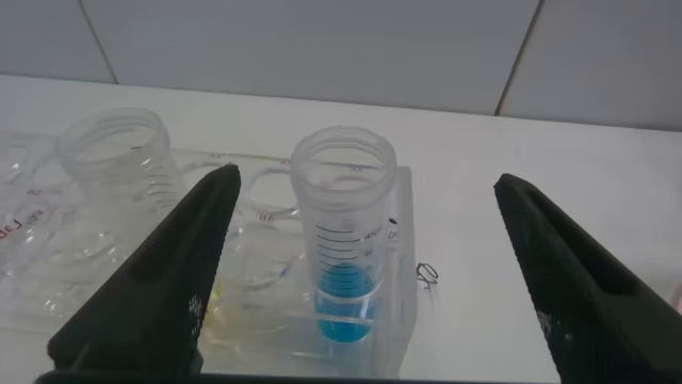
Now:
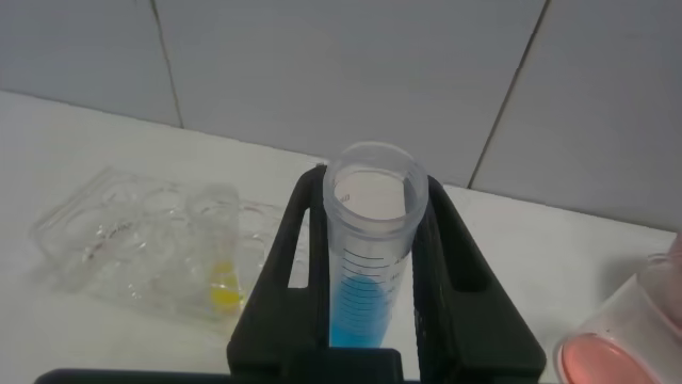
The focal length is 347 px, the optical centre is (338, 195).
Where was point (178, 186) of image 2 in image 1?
[114, 154]
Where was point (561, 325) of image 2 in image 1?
[669, 275]
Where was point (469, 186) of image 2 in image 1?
[496, 113]
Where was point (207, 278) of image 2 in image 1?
hidden
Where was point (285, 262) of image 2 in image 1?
on the gripper
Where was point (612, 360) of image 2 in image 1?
out of view
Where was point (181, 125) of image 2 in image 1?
[115, 80]
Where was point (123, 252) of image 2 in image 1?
[30, 254]
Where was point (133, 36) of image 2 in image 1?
out of view
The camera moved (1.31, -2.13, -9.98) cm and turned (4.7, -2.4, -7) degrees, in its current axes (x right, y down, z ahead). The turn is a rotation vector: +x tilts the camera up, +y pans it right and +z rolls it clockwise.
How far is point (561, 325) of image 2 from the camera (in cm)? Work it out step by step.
In image 1: (669, 275)
Lens distortion: small
With the camera's turn undone = (669, 275) rotated by (-4.7, 2.4, 7) degrees = (693, 354)
Shift in x = 693 − 561 = 132 px
Pixels from centre = 693 − 338 = 355 px
Depth = (focal length × move right − pixels from centre × move ahead) ÷ shift = (347 × 1.31 − 355 × (-9.98)) ÷ 132 = (454.57 − (-3542.9)) ÷ 132 = 3997.47 ÷ 132 = 30.3 cm
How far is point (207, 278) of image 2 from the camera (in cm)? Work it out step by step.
In image 1: hidden, so can't triangulate
Estimated depth ≈ 29.1 cm
